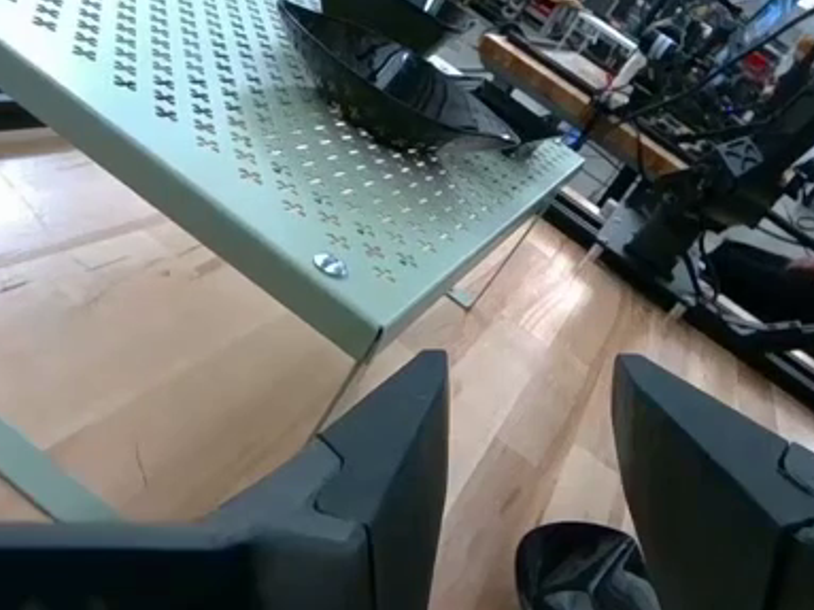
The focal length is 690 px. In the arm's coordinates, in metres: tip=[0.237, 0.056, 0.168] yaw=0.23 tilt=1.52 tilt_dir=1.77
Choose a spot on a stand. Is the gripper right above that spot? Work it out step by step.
Stand: pixel (222, 113)
Where the gripper would land: below the picture
Error right in the picture: about -0.093 m
Error up in the picture: about 0.139 m
Picture right, in the arm's axes = (cos(yaw), sin(yaw)) = (cos(0.23), sin(0.23)) = (0.974, 0.228)
Picture up, in the arm's axes = (-sin(yaw), cos(yaw)) = (-0.228, 0.974)
Move = error right * picture right + error up * picture up = -0.093 * (0.974, 0.228) + 0.139 * (-0.228, 0.974) = (-0.122, 0.114) m
Goal = tip + move = (0.237, 0.056) + (-0.122, 0.114) = (0.115, 0.170) m
Distance to move = sqrt((-0.122)^2 + 0.114^2) = 0.167 m
Lined up (within 0.02 m)? 0.167 >= 0.02, so no
